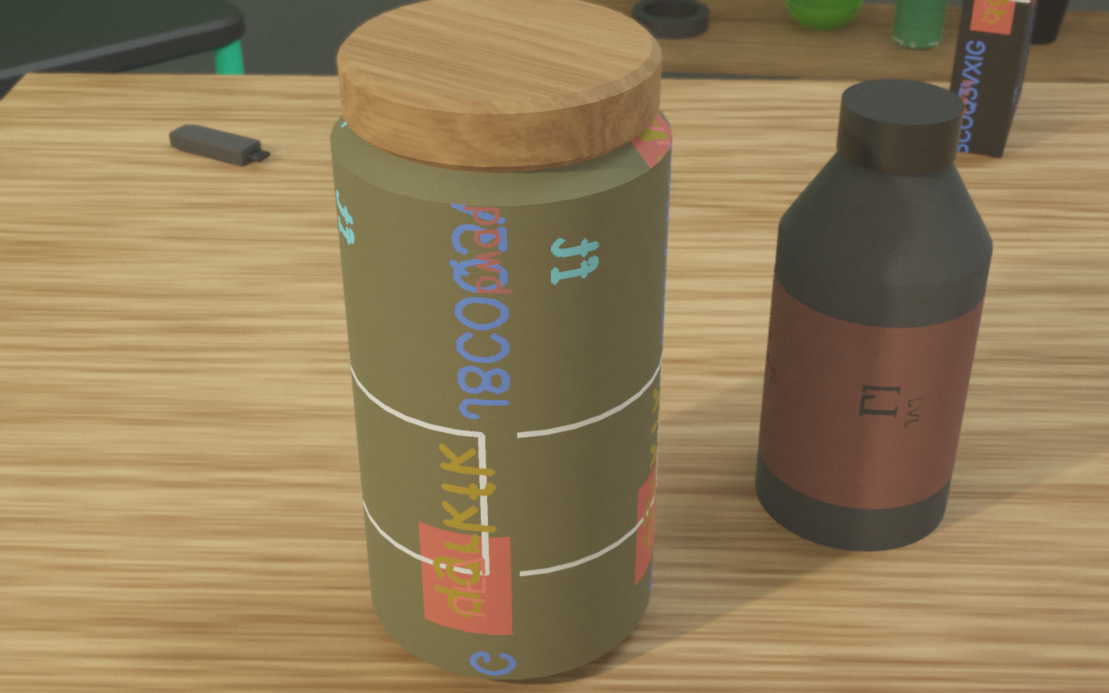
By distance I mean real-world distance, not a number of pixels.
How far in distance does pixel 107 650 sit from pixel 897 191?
229mm

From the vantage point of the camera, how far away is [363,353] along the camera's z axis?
12.48 inches

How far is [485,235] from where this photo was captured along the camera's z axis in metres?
0.28

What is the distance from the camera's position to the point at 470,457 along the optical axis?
0.31 m

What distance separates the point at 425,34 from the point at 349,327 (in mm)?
68

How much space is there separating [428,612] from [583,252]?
0.342ft

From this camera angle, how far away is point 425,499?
32.3cm

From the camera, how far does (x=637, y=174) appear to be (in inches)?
11.46

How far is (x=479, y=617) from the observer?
33.7cm

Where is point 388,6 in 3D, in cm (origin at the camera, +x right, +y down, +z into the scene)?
(-33.9, -69.4, 292.3)

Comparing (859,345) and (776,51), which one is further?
(776,51)

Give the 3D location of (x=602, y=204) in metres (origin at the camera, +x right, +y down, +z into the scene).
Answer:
(0.010, -0.028, 0.287)

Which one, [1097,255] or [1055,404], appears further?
[1097,255]

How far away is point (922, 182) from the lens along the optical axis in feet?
1.16

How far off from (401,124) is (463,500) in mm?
88

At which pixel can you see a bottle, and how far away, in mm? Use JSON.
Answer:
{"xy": [873, 327], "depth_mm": 359}

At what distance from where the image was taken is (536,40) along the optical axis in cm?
30.1

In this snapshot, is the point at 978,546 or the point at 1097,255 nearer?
the point at 978,546
